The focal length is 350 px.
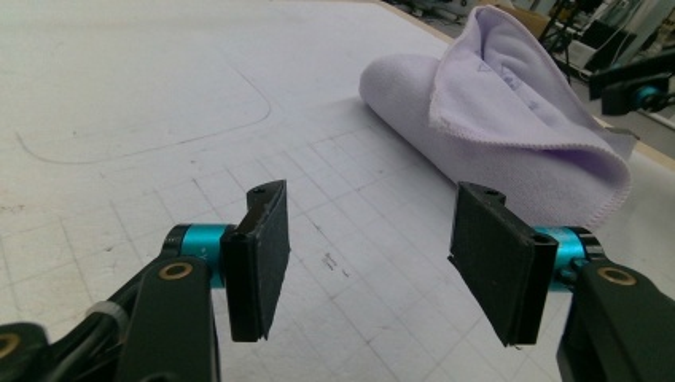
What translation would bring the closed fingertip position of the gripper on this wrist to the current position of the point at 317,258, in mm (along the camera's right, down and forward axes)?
(-19, 25, 55)

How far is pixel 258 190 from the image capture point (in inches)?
3.76

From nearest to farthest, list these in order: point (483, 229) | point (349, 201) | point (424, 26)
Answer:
point (483, 229), point (349, 201), point (424, 26)

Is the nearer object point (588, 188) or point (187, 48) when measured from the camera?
point (588, 188)

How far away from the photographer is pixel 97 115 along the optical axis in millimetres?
203

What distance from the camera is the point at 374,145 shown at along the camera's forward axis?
25.1 cm

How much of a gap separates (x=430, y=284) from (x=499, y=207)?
97 millimetres

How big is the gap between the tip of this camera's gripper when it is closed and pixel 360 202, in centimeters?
9.1

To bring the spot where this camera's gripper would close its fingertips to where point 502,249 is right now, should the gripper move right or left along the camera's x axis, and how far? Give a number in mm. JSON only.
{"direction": "right", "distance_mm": 27}

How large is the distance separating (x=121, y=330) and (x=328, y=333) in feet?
0.308

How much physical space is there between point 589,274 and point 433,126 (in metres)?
0.150

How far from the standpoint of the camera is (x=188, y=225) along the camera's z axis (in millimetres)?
84

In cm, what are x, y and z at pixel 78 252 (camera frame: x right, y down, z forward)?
(-10.7, 2.5, 14.1)

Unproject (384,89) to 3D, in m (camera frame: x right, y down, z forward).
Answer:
(0.034, -0.073, 0.251)

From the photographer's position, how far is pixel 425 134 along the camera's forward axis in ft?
0.774

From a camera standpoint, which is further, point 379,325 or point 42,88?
point 42,88

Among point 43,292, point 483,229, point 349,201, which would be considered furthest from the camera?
point 349,201

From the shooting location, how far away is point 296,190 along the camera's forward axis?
0.651 feet

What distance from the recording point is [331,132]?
249mm

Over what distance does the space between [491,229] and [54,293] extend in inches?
5.99

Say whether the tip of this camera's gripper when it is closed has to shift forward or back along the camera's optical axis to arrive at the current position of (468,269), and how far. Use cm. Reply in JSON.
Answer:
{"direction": "back", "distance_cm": 2.0}

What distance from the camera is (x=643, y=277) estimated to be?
65mm

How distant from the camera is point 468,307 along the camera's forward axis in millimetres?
169

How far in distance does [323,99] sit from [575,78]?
3.237 meters

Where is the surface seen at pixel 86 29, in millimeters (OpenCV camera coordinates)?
(-199, -128, 271)

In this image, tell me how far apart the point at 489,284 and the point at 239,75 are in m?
0.253

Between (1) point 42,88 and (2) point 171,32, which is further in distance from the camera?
(2) point 171,32
